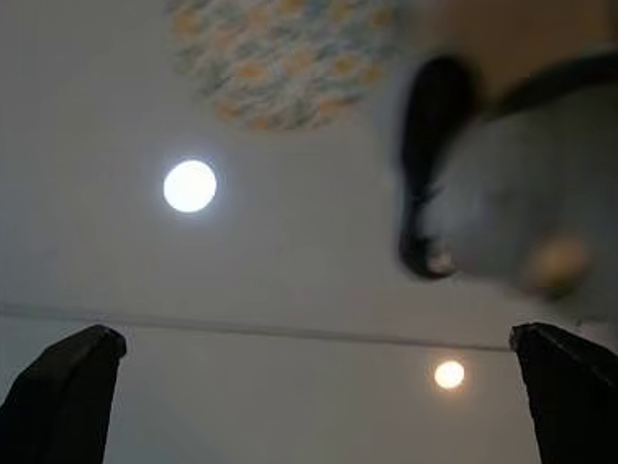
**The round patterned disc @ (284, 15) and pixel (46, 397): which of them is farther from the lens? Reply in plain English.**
The round patterned disc @ (284, 15), I'd say.

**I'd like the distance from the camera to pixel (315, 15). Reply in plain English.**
About 59.9 cm.

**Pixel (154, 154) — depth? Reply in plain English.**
It's 62.3 cm away.

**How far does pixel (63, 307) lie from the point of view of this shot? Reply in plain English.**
Roughly 65.6 cm from the viewpoint.

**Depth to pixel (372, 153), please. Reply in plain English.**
Pixel (372, 153) sits about 62.7 cm away.

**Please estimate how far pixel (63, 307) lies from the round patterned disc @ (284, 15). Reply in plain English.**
Just about 35.4 cm.

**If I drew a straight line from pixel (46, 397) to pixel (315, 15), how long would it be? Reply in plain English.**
About 56.1 cm.

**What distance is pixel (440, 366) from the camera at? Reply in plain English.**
67.8 cm, roughly.

